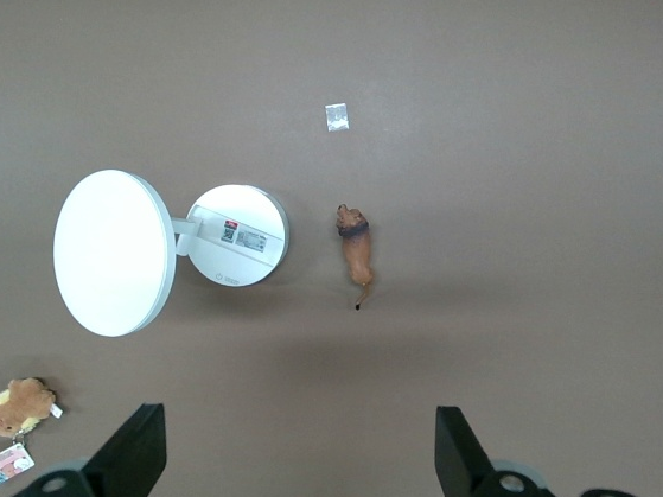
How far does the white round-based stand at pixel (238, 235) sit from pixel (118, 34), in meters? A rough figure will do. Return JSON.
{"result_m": 0.28}
